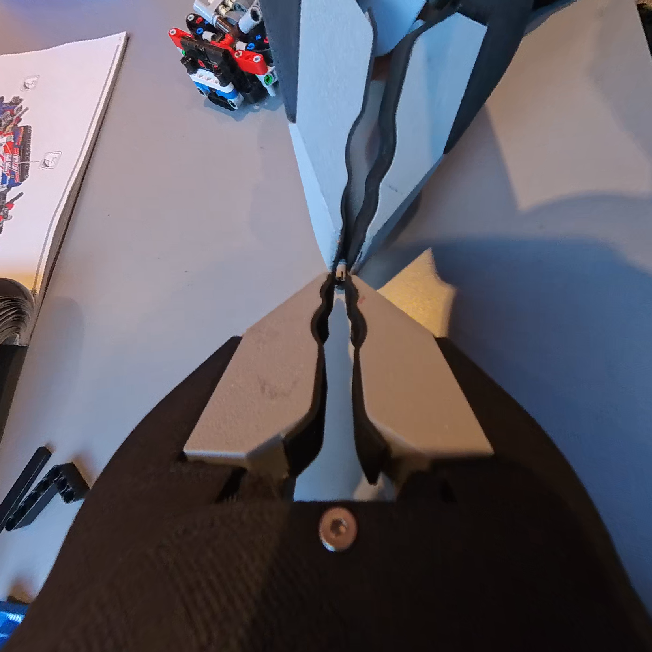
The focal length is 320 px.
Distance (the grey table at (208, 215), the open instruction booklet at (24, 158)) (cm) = 18.4
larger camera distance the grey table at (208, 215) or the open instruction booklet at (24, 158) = open instruction booklet
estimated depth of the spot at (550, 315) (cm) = 14.3
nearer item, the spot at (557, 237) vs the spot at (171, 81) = spot at (557, 237)
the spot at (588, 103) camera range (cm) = 15.8
